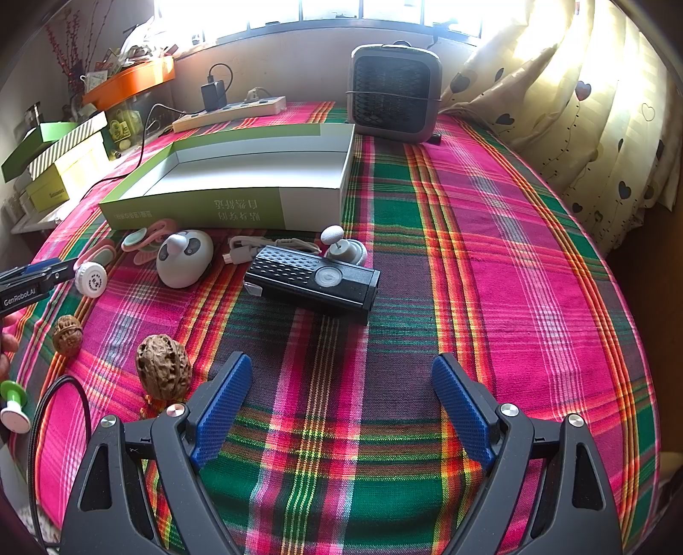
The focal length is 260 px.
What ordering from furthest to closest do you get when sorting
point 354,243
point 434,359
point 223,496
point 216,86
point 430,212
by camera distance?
point 216,86 → point 430,212 → point 354,243 → point 434,359 → point 223,496

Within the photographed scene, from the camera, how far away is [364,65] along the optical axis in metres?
0.23

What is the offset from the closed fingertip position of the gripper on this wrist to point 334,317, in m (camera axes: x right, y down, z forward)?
(-0.004, -0.020, 0.008)

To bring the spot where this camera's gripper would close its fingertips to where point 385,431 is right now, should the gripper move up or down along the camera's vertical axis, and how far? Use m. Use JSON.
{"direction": "down", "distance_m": 0.026}

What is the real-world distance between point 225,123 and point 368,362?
51.6 centimetres

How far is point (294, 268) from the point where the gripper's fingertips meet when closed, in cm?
5.1

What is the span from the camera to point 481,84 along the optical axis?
14.44 inches

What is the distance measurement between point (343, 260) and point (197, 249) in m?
0.09

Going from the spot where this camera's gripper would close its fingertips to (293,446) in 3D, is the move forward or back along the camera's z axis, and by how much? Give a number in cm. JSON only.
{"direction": "back", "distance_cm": 3.3}

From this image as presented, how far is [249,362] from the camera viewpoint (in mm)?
113

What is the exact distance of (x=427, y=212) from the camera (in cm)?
19.8

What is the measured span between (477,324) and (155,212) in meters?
0.25

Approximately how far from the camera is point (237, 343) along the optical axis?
12.7 centimetres

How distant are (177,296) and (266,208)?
8.3 centimetres

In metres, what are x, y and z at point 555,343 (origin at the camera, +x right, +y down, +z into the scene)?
(0.136, 0.036, 0.121)

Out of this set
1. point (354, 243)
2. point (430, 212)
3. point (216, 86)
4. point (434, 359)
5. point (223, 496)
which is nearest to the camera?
point (223, 496)

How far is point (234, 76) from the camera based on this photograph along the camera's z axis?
0.48 meters

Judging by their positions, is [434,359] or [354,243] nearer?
[434,359]

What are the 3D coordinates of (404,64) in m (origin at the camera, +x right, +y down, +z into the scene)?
(0.076, -0.260, 0.218)

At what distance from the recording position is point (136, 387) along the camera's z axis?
106 millimetres

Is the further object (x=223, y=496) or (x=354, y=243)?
(x=354, y=243)

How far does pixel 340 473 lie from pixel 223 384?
0.196 ft

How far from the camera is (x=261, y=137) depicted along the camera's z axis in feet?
0.85

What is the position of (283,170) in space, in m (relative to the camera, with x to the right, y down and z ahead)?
(-0.056, -0.115, 0.240)

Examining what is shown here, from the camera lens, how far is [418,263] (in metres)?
0.16

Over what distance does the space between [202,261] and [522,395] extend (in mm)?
201

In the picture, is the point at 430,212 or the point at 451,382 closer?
the point at 451,382
